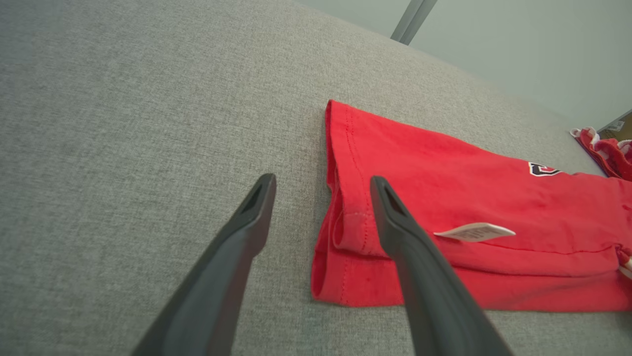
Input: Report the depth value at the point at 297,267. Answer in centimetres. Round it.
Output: 13 cm.
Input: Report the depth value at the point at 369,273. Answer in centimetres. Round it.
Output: 13 cm.
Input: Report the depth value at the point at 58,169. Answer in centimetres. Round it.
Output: 11 cm.
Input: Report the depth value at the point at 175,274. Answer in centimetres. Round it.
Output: 11 cm.
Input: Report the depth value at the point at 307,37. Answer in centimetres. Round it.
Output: 25 cm.
